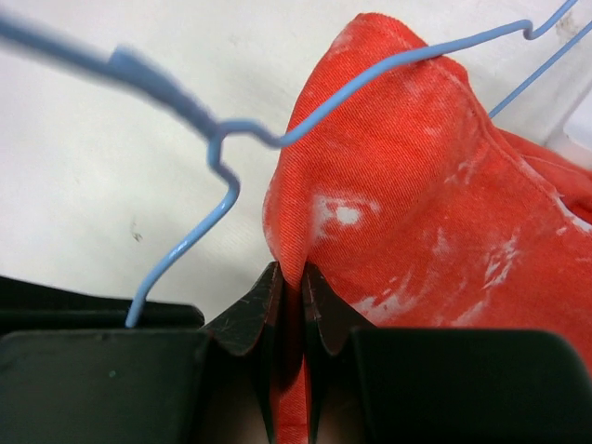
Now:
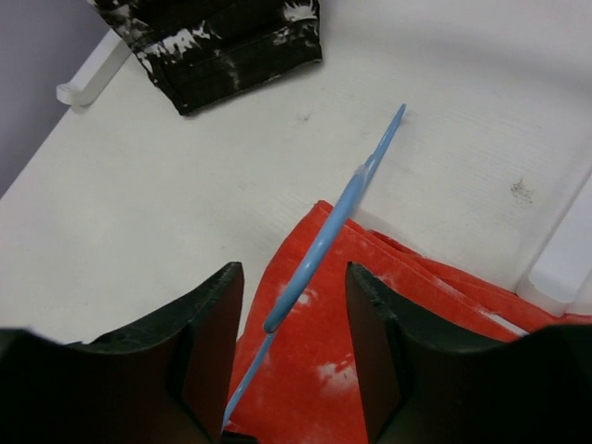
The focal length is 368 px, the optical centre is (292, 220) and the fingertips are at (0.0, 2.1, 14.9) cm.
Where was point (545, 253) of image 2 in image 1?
[585, 102]
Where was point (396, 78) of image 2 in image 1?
out of view
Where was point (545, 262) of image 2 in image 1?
[586, 111]
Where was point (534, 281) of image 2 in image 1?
[569, 133]
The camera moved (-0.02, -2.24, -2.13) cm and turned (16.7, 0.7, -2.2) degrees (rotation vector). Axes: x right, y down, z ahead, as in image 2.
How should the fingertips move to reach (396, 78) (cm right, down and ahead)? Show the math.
Match in image 1: out of view, so can't triangulate
Estimated depth ≈ 33.9 cm
Right of the camera = (x - centre x) * depth / focal length = (396 - 292) * 33.9 / 368 = 9.6 cm
Down from the camera = (y - centre y) * depth / focal length = (78 - 220) * 33.9 / 368 = -13.1 cm
From the fingertips = (right, down, depth) - fingertips = (9.6, -13.1, 33.9) - (0.0, 2.1, 14.9) = (9.6, -15.2, 19.0) cm
Would closing now pinch that exact spot? no
